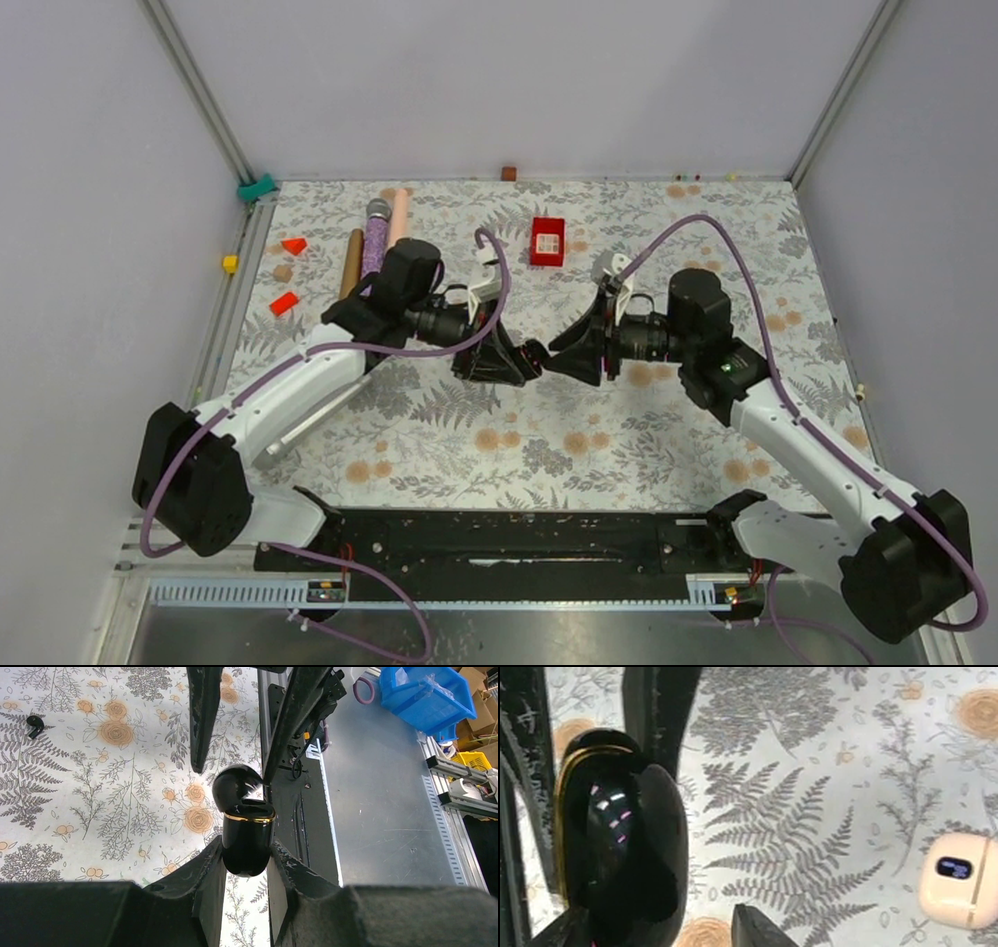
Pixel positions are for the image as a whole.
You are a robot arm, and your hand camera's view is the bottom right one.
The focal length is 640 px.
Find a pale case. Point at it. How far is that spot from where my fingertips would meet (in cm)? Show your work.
Where the fingertips would meet: pixel (661, 921), depth ~ 14.9 cm
Pale case: pixel (966, 881), depth ~ 34.1 cm
Ahead = object depth - fingertip depth = 34.1 - 14.9 = 19.2 cm
Right of the fingertips ~ 16.2 cm
Down from the fingertips ~ 0.3 cm
Distance = sqrt(ahead**2 + right**2 + down**2) = sqrt(19.2**2 + 16.2**2 + 0.3**2) = 25.1 cm
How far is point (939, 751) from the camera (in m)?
0.408
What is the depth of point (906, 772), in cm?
40.9
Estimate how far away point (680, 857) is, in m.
0.137
